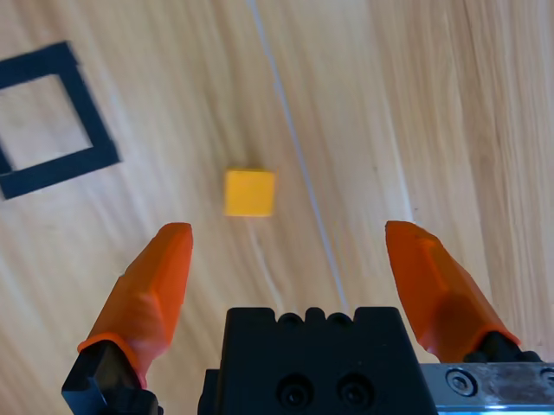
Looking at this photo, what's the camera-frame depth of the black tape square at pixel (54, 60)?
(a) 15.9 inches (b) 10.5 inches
b

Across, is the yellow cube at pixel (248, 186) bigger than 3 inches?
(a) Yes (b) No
b

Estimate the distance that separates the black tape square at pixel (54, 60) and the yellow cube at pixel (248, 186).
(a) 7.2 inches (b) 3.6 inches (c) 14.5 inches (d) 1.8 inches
a

